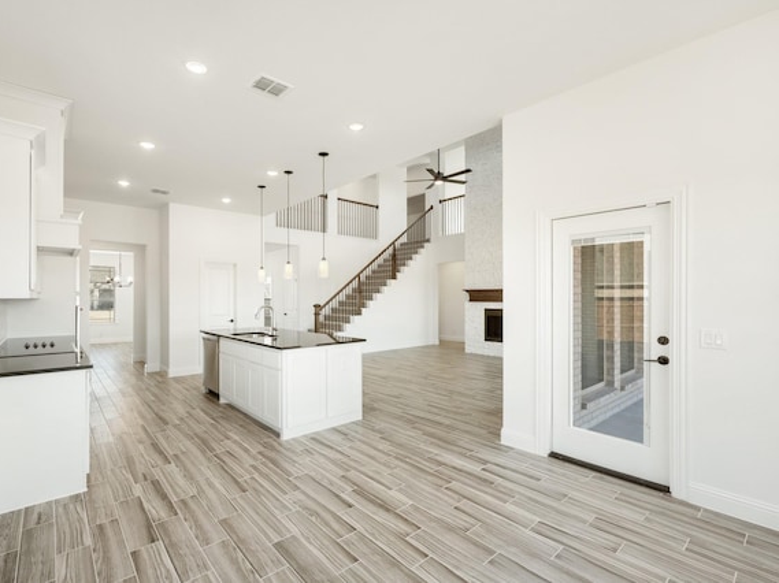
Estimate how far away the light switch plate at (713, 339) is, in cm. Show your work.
Edge pixels: (699, 339), (726, 339)
Real size ~ 17.9 cm
Size in the image = 726 - 699 = 27 px
Focal length ~ 400 px
Depth = focal length * real size / size in the image = 400 * 17.9 / 27 = 265.2 cm
